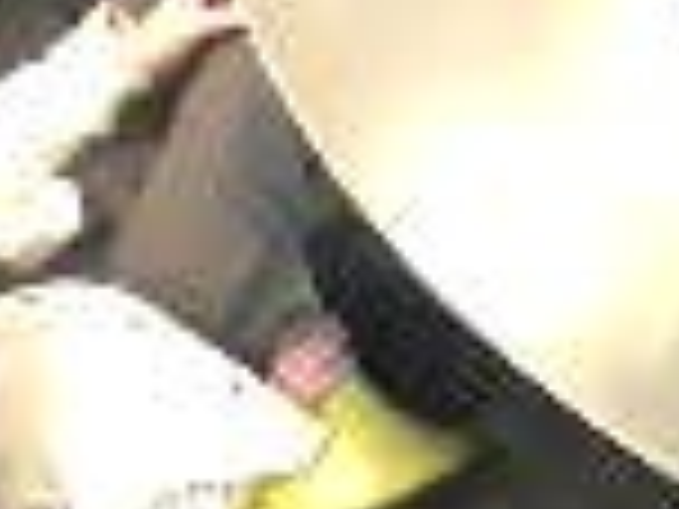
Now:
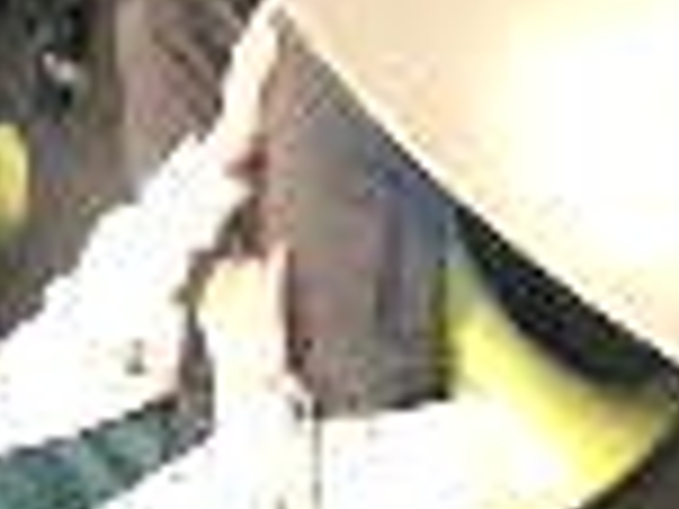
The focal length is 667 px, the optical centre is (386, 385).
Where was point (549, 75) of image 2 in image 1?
[422, 84]
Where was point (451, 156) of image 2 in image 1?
[332, 134]
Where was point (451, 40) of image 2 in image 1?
[353, 37]
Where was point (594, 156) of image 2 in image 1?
[439, 154]
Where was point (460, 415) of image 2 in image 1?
[266, 407]
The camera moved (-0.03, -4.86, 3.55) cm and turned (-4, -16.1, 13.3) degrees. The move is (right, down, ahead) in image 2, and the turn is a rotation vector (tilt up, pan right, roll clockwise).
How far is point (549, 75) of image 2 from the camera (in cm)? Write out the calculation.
In image 1: (422, 84)
Lens distortion: too large to triangulate
Depth ≈ 21.8 cm
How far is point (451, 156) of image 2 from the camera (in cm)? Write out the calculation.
In image 1: (332, 134)
Lens distortion: too large to triangulate
Depth ≈ 25.4 cm
